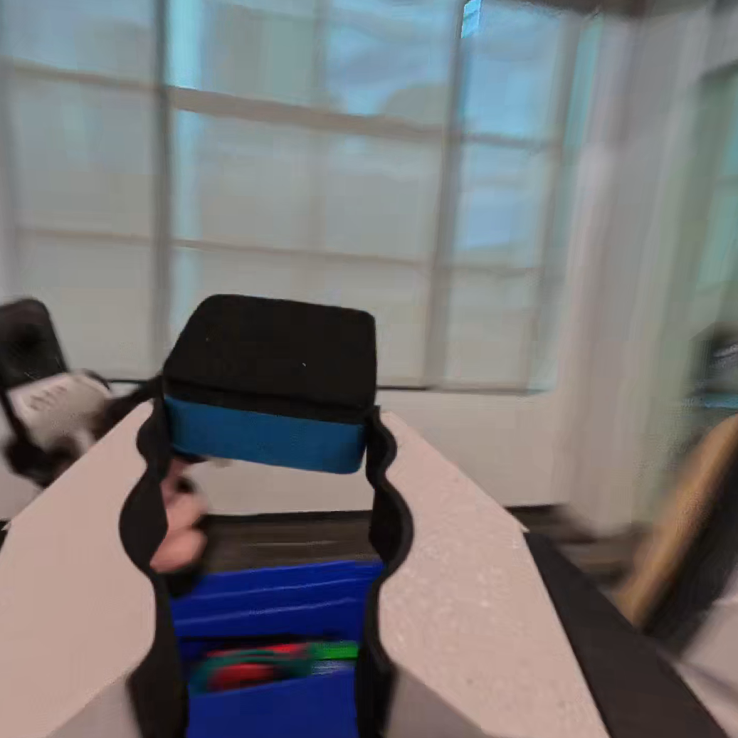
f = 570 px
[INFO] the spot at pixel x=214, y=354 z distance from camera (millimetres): 136
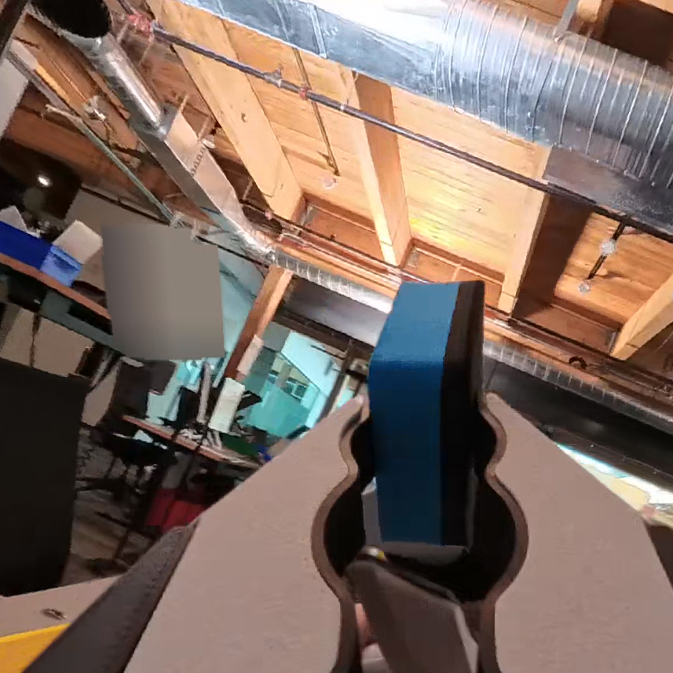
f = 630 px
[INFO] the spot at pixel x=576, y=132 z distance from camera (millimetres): 2535
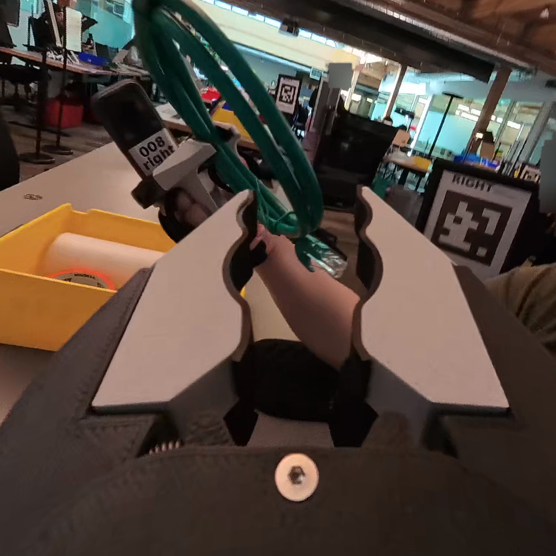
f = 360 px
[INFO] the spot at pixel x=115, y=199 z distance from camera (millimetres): 986
